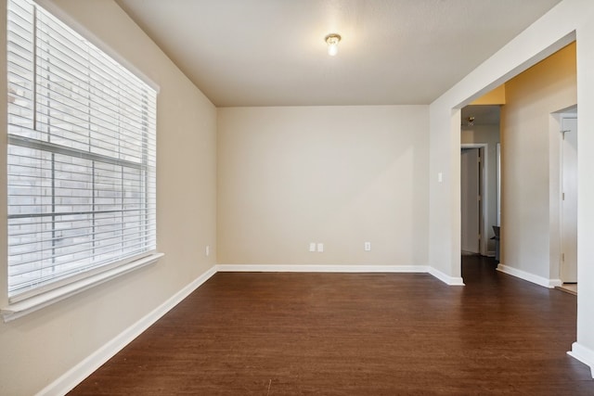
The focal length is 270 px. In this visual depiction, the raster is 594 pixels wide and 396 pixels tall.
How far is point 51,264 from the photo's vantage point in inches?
55.9

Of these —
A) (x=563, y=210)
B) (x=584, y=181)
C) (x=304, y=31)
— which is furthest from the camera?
(x=563, y=210)

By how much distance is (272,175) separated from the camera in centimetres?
402

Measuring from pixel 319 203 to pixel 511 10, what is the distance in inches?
109

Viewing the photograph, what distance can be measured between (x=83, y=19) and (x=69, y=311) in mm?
1697

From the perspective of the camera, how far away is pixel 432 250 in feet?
12.5

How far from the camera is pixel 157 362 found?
1.77 metres

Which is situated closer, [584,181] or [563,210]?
[584,181]

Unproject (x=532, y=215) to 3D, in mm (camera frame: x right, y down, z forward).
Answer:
(3085, 231, 3537)

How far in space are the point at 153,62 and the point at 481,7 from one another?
101 inches

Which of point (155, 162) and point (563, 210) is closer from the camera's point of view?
point (155, 162)

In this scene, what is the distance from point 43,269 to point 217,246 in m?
2.70

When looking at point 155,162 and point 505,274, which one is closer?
point 155,162

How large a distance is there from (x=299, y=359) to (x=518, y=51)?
9.64 ft

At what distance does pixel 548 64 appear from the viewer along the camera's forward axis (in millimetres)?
3316

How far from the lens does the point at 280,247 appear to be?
13.2 feet

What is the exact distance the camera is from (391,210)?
395 centimetres

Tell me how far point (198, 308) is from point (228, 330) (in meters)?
0.61

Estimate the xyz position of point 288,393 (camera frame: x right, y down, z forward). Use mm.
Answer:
(-48, 1074, 1479)

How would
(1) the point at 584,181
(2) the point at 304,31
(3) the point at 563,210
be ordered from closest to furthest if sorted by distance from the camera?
1. (1) the point at 584,181
2. (2) the point at 304,31
3. (3) the point at 563,210

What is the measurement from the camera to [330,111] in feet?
13.0

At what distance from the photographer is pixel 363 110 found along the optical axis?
3.97 m

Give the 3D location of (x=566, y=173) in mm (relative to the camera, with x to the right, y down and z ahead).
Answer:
(3341, -299, 3342)
